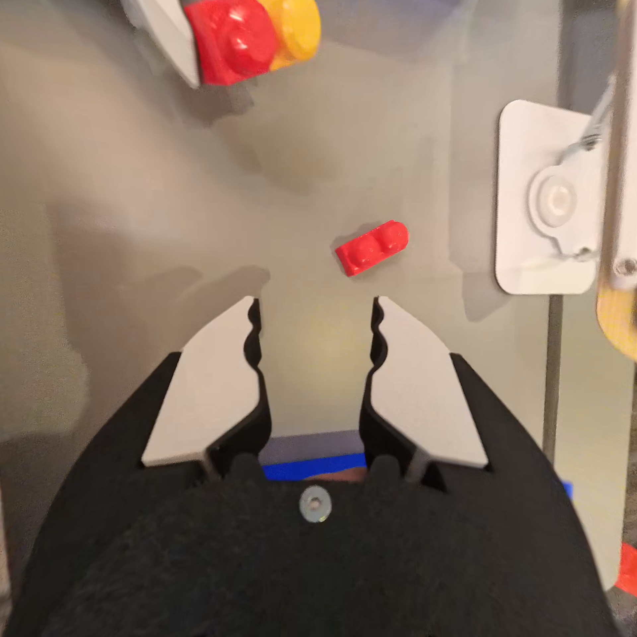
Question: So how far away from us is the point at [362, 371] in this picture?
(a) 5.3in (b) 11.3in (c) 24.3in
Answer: b

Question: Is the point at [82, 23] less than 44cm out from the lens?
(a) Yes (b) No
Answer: a

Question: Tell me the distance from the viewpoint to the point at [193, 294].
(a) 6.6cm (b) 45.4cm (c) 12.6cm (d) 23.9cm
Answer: d

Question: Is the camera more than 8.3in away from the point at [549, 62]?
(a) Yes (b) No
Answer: a

